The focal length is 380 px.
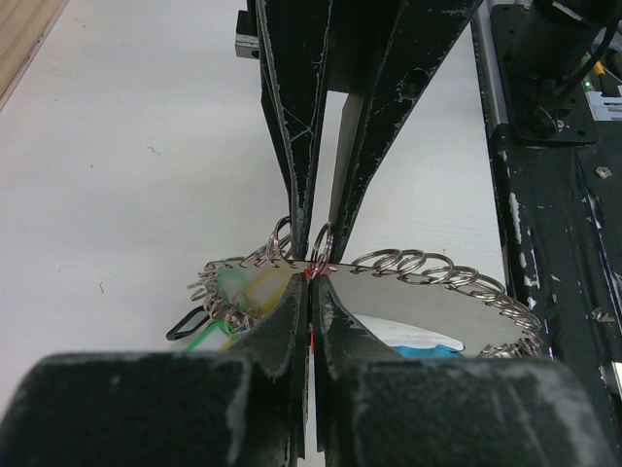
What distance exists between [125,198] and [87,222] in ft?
0.118

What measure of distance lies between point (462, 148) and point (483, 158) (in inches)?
0.80

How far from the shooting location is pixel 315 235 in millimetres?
305

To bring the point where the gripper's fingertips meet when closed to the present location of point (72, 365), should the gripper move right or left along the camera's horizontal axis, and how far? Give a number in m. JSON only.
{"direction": "left", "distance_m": 0.019}

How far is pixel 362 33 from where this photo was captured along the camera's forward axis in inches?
4.86

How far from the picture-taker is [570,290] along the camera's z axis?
0.896 feet

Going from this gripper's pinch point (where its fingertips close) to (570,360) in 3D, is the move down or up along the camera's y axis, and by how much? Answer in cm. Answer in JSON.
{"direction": "down", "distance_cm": 6.6}

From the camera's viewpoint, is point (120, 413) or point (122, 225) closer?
point (120, 413)

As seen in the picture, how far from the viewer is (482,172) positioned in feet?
1.075

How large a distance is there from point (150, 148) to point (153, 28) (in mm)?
187

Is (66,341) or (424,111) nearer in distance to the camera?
(66,341)

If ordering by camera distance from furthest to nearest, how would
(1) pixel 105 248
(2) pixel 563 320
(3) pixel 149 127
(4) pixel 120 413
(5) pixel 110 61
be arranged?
(5) pixel 110 61
(3) pixel 149 127
(1) pixel 105 248
(2) pixel 563 320
(4) pixel 120 413

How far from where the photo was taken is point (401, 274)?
0.161 m

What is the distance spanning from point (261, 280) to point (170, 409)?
0.498 ft

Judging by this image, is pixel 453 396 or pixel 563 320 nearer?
pixel 453 396

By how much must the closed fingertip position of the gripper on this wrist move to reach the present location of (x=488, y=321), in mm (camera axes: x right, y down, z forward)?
(80, 21, 22)

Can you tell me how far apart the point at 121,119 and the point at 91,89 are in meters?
0.063

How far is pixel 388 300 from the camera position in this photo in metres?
0.172

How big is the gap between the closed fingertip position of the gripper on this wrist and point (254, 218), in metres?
0.175

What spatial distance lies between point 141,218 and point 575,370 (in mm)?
343

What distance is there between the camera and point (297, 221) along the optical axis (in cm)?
14.5

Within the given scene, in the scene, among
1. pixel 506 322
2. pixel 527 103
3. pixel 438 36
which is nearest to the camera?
pixel 438 36

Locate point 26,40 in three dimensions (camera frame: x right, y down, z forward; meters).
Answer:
(-0.324, -0.214, 0.419)

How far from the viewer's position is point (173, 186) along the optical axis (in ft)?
1.094

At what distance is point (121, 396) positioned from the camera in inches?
1.23

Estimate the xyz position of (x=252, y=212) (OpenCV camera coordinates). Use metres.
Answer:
(-0.054, -0.017, 0.317)

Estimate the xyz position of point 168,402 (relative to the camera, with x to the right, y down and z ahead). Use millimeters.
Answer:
(-12, 14, 31)
